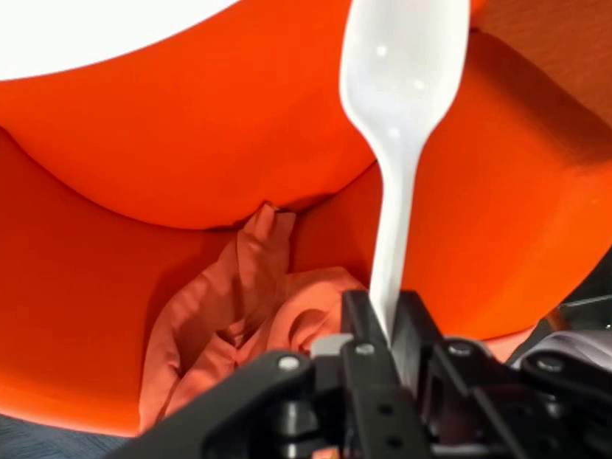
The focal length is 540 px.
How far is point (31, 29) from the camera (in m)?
0.414
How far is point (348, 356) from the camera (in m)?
0.126
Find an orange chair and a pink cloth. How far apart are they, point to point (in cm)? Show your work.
Orange chair: pixel (25, 287), depth: about 76.3 cm
Pink cloth: pixel (247, 310), depth: about 92.4 cm
Difference in the image plane: about 30.6 cm
Depth difference = 92.4 - 76.3 = 16.1 cm
Total distance = sqrt(difference in the image plane^2 + depth difference^2) = sqrt(30.6^2 + 16.1^2) = 34.6 cm
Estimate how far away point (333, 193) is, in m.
0.989
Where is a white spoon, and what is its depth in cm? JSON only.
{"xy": [404, 74], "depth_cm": 17.9}
